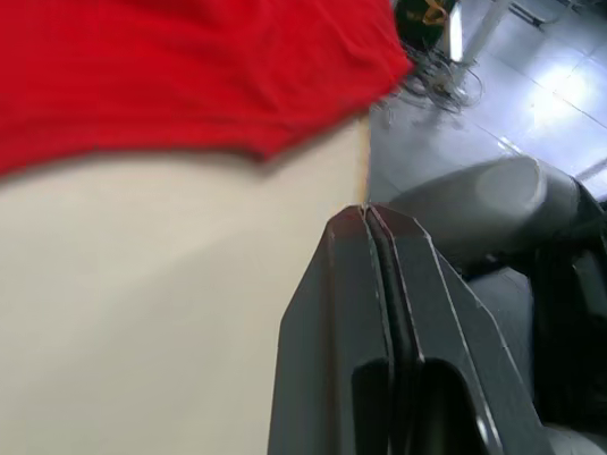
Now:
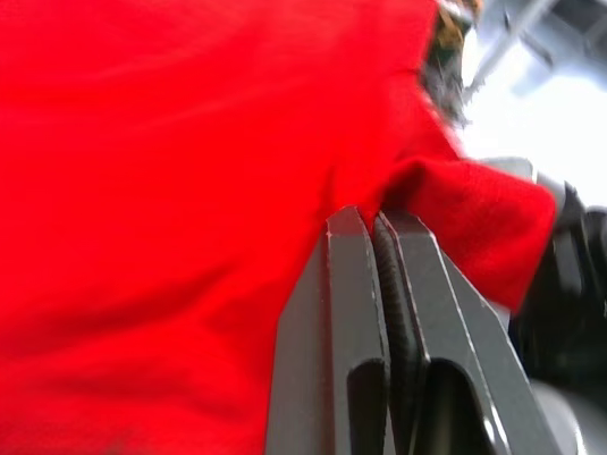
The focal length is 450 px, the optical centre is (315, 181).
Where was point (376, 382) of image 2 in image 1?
on the gripper
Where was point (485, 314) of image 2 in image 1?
on the gripper
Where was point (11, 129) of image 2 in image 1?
out of view
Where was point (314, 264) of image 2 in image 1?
on the gripper
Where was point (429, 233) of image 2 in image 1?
on the gripper
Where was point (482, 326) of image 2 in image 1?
on the gripper
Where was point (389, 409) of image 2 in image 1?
on the gripper
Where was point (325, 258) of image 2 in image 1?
on the gripper
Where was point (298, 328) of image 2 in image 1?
on the gripper
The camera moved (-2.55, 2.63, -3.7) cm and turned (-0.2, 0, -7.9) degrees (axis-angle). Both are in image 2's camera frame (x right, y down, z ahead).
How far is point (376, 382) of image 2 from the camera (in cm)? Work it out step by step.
Match in image 1: it moves with the camera, so can't triangulate
Depth by eye ≈ 5.8 cm
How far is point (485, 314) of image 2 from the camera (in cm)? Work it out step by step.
Match in image 1: it moves with the camera, so can't triangulate
Depth by eye ≈ 6.4 cm
